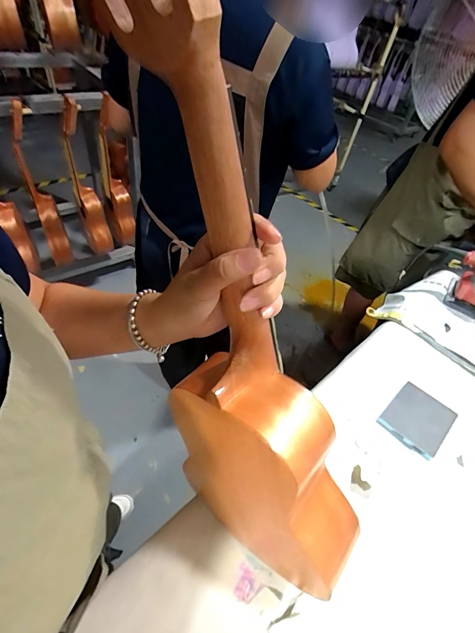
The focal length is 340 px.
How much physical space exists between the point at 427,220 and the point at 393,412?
0.735 metres

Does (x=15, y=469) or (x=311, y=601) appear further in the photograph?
(x=311, y=601)

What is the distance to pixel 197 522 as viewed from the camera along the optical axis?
0.448m

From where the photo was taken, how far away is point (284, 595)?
0.408 metres

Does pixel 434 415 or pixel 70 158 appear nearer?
pixel 434 415

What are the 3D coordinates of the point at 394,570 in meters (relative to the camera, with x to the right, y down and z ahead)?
(0.206, 0.335, 0.447)

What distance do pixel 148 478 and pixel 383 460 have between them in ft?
2.941

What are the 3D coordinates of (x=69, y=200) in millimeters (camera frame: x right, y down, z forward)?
(-1137, -782, 2297)

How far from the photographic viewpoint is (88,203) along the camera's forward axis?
1.304m

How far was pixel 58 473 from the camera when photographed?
0.212 m

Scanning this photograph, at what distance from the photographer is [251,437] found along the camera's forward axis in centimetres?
26.2

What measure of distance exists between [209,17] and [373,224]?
3.874 feet

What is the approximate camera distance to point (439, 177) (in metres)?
1.054

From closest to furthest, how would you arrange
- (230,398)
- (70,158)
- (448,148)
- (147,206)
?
(230,398)
(147,206)
(448,148)
(70,158)

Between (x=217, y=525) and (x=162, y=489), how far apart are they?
0.801 meters

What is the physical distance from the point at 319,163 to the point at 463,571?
0.676 meters

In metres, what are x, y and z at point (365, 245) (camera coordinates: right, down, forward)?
(0.474, -0.265, 1.262)

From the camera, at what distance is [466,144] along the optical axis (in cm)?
85.5

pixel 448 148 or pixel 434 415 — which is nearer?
pixel 434 415

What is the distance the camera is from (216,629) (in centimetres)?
37.5

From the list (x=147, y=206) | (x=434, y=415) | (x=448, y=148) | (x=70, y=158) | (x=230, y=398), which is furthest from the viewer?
(x=70, y=158)

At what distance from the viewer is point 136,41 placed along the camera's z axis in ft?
0.557

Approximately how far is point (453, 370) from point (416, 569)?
15.10 inches
